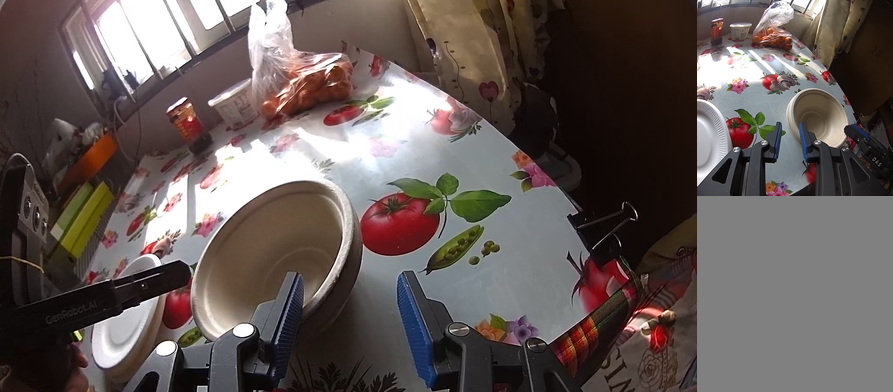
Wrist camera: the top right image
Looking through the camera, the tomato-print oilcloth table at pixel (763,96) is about 21.2 centimeters away.
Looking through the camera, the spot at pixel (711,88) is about 16.1 centimeters away.
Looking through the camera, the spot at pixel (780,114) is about 20.2 centimeters away.
